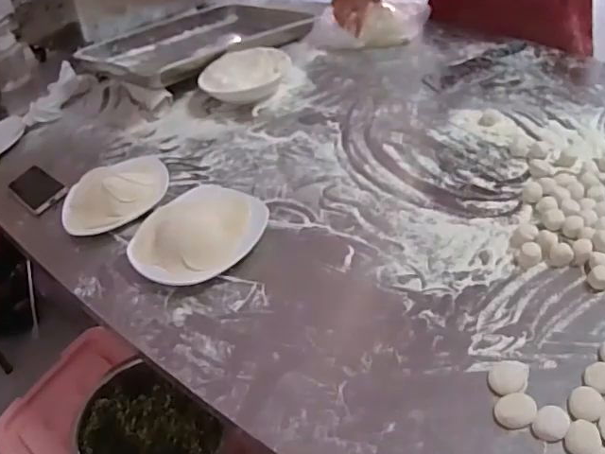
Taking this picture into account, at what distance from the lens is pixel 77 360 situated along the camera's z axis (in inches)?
40.40

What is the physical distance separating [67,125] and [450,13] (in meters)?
0.82

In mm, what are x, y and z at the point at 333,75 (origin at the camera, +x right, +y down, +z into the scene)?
(51, -292, 1089)

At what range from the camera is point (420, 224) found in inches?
28.29

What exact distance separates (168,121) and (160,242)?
36.4 centimetres

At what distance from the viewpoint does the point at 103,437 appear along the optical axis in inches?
33.35

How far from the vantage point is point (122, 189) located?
0.83 metres

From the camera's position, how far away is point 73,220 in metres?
0.84

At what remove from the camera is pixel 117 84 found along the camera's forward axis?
4.047 feet

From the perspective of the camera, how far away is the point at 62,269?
2.598ft

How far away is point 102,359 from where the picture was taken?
1.02m

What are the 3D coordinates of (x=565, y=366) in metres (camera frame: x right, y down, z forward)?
(0.262, 0.137, 0.524)

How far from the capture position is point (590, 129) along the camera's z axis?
83.3cm

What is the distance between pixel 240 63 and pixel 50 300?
2.787ft

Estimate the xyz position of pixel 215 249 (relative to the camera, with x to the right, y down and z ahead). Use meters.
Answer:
(-0.111, 0.027, 0.730)
